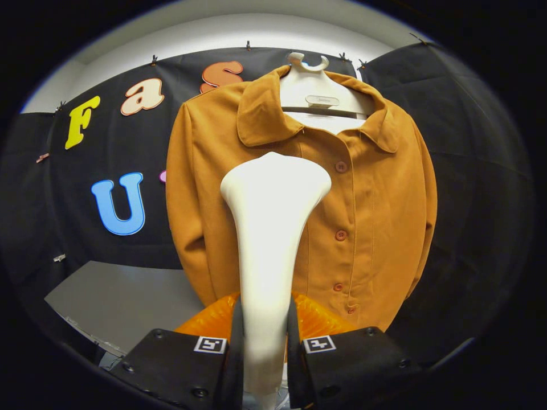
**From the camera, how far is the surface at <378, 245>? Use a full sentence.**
In camera coordinates, the surface at <378, 245> has a depth of 227 mm.

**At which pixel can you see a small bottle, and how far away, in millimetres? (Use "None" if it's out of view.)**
None

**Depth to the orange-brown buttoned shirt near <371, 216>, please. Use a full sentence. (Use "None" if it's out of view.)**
The z-distance from the camera to the orange-brown buttoned shirt near <371, 216> is 224 mm.

